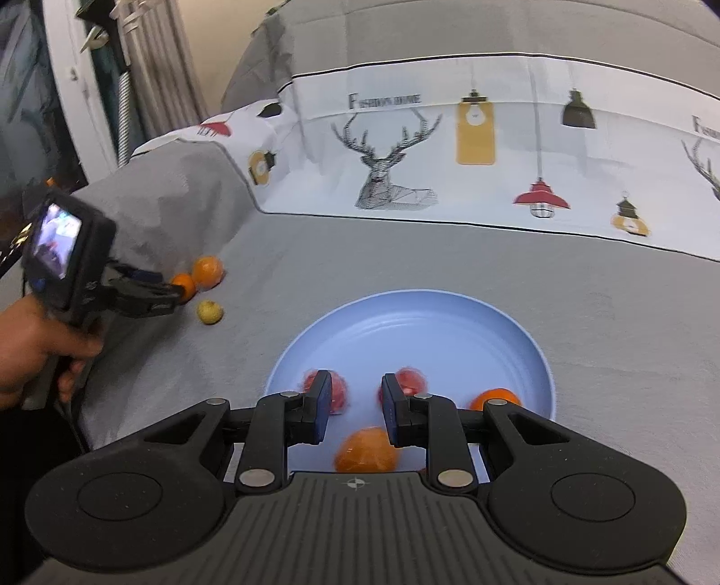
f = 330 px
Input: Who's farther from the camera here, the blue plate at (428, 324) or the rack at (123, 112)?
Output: rack
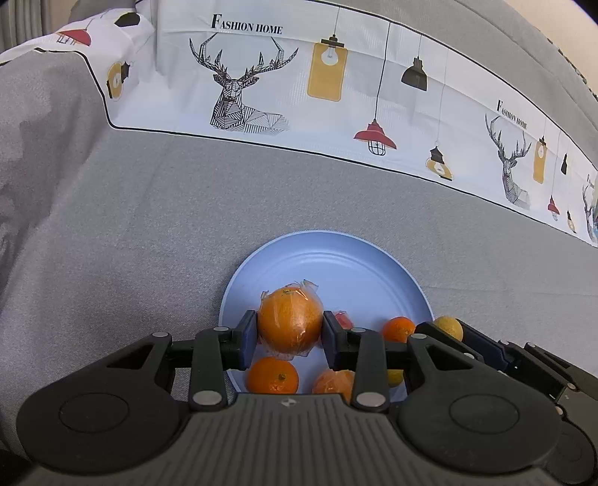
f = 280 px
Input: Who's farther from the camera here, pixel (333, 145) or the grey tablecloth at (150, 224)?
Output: pixel (333, 145)
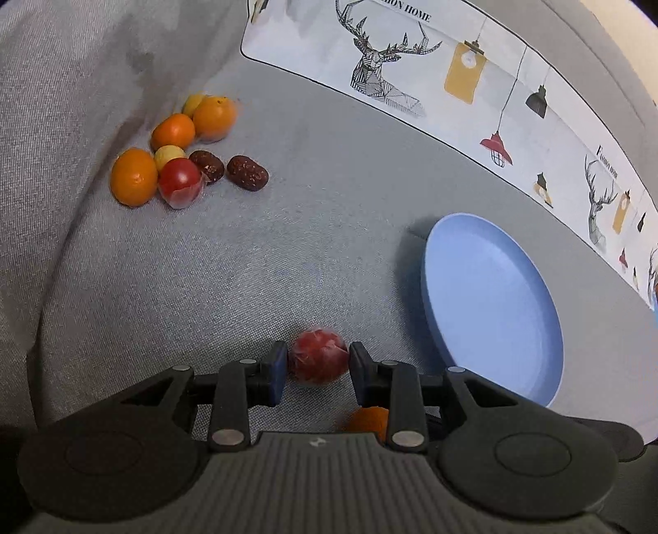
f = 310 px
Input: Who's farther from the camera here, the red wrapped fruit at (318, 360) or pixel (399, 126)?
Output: pixel (399, 126)
